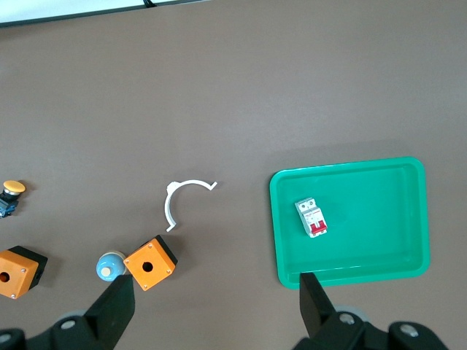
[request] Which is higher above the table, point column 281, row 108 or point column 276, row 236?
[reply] It's point column 276, row 236.
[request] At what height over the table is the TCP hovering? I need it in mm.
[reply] The tips are 465 mm up.
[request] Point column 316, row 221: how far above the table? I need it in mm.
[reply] Its height is 56 mm.
